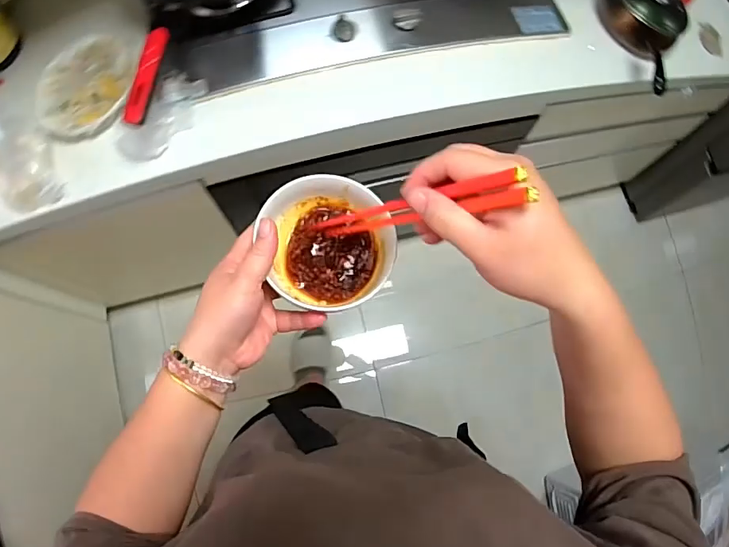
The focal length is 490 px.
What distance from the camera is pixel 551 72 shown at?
27.84 inches

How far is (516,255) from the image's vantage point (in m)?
0.26

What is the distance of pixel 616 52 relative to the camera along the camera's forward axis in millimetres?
717

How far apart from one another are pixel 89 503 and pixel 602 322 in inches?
15.87

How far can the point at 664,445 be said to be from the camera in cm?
30.0

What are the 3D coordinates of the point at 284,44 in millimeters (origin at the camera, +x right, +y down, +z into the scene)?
(-109, -344, 672)

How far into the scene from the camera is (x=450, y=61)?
27.08 inches

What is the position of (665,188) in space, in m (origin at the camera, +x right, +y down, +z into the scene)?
(0.998, -0.266, 1.365)

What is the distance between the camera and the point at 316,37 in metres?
0.67

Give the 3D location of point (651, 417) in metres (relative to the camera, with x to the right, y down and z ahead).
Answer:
(0.213, 0.100, 0.300)

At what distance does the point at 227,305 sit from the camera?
1.177 feet

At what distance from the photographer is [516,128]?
840 millimetres

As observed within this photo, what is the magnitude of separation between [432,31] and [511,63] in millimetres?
133

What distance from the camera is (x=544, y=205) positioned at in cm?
25.8

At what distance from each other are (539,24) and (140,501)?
849mm

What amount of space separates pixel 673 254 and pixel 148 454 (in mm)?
1739
